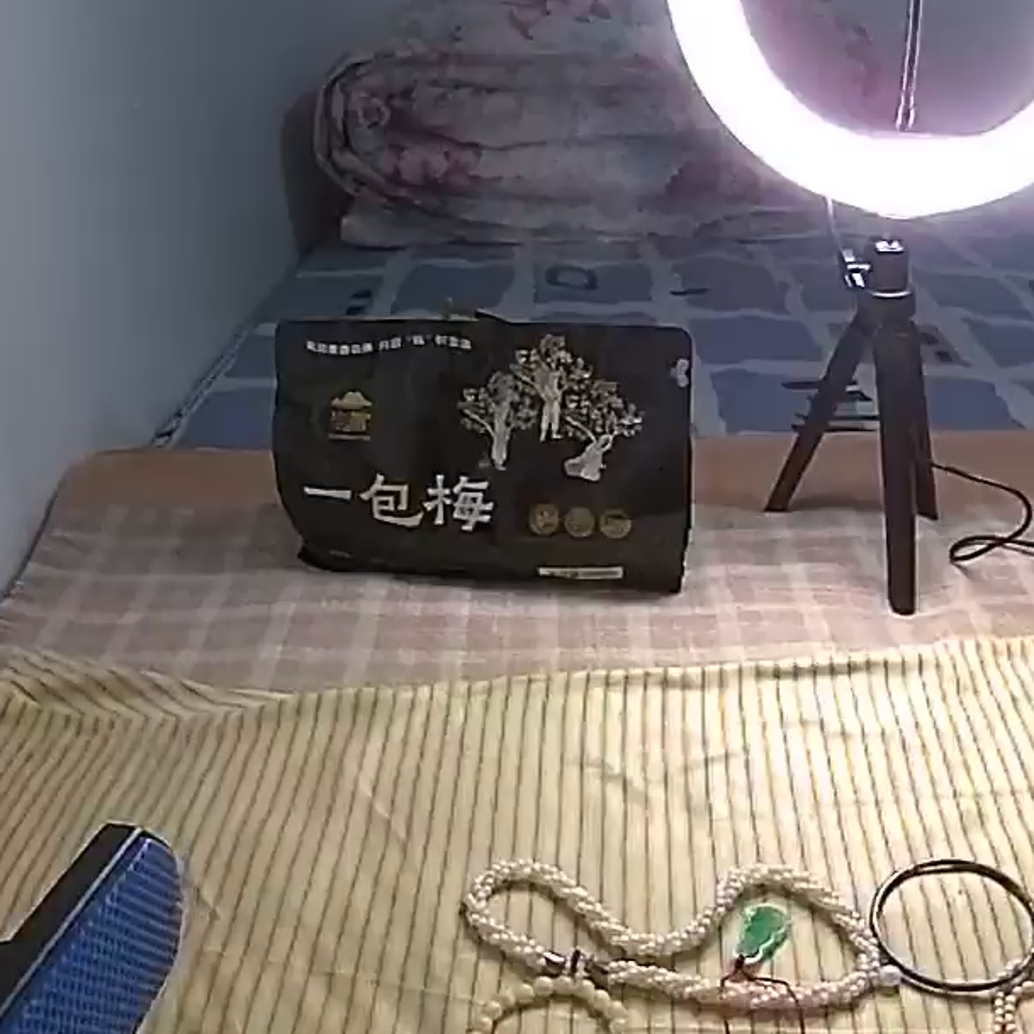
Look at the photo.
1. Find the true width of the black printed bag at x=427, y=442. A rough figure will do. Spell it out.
fourteen centimetres
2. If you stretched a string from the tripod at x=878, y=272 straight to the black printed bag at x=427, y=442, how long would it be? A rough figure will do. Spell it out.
twenty-six centimetres
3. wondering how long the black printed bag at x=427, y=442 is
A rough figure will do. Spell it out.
twenty-four centimetres
